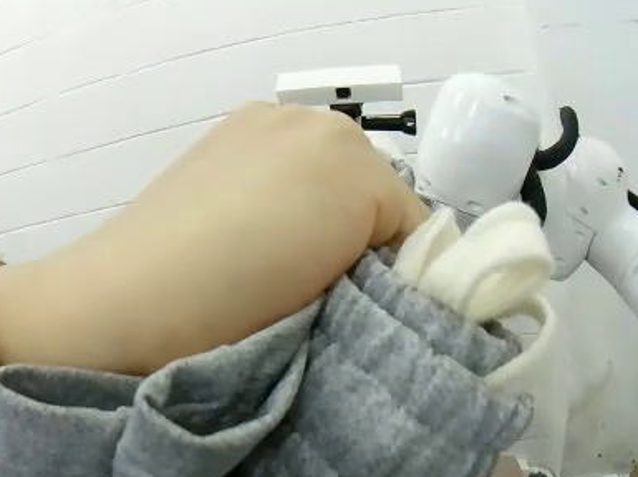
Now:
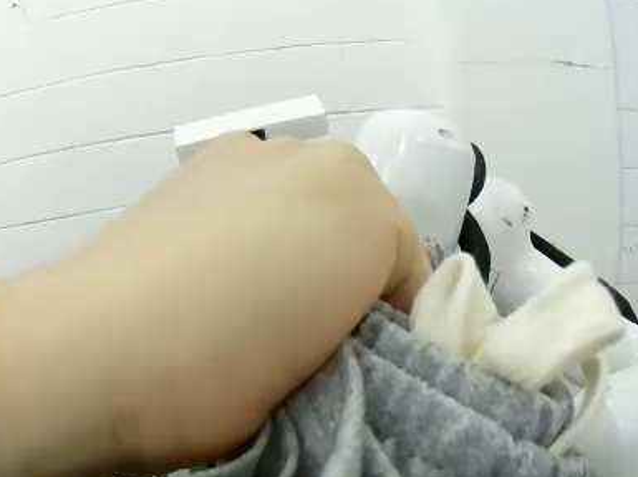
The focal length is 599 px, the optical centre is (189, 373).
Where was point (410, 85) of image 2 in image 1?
[496, 50]
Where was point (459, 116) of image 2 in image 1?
[548, 79]
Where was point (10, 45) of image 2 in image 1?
[100, 31]
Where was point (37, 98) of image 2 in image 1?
[131, 81]
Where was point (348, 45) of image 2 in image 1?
[432, 13]
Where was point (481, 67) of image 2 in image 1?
[564, 28]
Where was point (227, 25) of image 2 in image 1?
out of view
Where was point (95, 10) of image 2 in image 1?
out of view
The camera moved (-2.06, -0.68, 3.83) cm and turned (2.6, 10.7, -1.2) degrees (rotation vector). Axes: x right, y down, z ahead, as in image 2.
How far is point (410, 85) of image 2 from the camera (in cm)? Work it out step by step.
Match in image 1: (496, 50)
Lens distortion: too large to triangulate
Depth by eye ≈ 149.6 cm
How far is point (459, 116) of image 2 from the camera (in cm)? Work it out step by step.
Match in image 1: (548, 79)
Lens distortion: too large to triangulate
Depth by eye ≈ 148.9 cm
